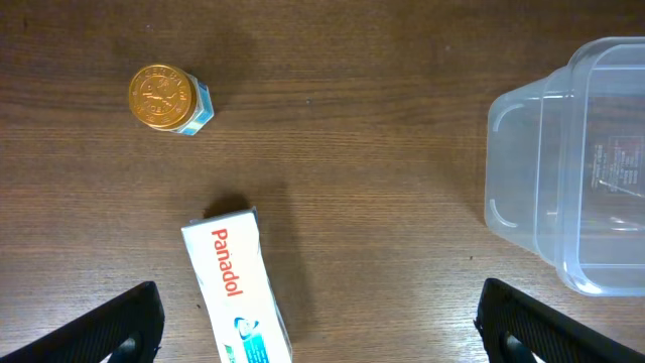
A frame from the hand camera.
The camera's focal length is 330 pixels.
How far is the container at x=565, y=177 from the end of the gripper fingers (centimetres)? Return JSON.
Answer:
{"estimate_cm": 14.8}
